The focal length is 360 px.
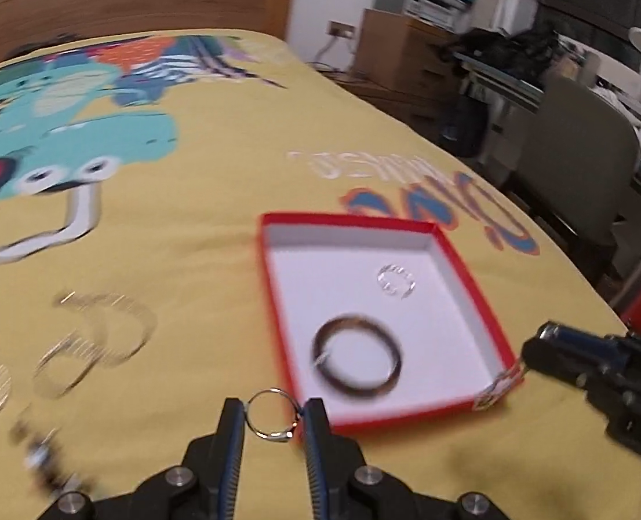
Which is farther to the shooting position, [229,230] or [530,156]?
[530,156]

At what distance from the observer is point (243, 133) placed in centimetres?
58.3

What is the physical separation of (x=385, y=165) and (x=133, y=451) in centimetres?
54.4

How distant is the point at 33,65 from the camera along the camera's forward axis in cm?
82.3

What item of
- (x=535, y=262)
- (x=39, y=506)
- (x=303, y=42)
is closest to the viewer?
(x=39, y=506)

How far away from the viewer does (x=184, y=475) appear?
65mm

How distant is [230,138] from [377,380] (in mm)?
451

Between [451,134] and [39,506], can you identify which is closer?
[39,506]

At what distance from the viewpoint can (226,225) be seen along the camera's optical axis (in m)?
0.362

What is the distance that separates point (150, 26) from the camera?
122.0 centimetres

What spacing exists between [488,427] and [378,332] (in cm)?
13.1

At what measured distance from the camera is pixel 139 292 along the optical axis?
27.9 centimetres

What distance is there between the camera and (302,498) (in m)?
0.189

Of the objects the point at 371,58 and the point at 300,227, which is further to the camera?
the point at 371,58

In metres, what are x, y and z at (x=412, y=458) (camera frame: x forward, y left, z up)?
(0.224, -0.072, -0.141)

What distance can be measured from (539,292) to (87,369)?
20.68 inches

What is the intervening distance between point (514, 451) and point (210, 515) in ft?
0.949

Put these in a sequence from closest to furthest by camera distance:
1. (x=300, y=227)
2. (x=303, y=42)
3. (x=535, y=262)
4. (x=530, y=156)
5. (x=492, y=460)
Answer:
(x=492, y=460) → (x=300, y=227) → (x=535, y=262) → (x=530, y=156) → (x=303, y=42)

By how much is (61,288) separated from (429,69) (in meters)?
1.897

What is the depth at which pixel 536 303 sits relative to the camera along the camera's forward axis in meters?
0.405

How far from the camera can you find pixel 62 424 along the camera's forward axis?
18.0 centimetres

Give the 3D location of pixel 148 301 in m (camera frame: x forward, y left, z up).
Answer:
(0.275, 0.145, -0.032)

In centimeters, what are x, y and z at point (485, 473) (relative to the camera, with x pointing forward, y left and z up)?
(22.4, -13.9, -16.0)
